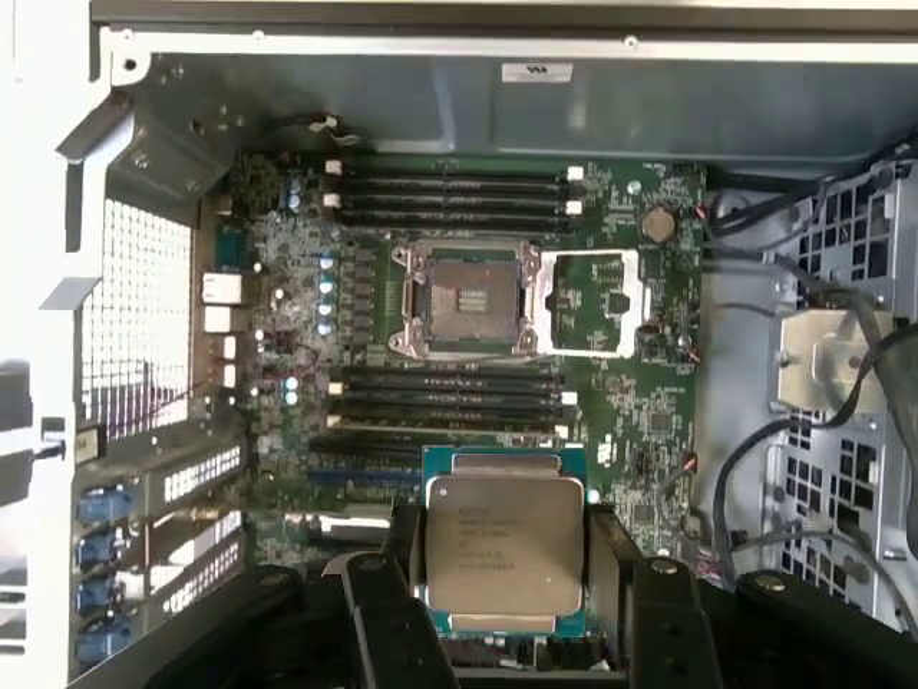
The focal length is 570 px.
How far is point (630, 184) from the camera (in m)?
0.353
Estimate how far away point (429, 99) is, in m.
0.277
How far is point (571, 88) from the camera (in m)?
0.258
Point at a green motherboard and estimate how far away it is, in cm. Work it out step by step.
Position in the image: (508, 302)
Opposite edges: (253, 358), (700, 358)
Size in the image = 700 − 253 = 447 px
True size ≈ 28.3 cm
Distance from the camera = focal length × true size / size in the image = 570 × 28.3 / 447 = 36.1 cm
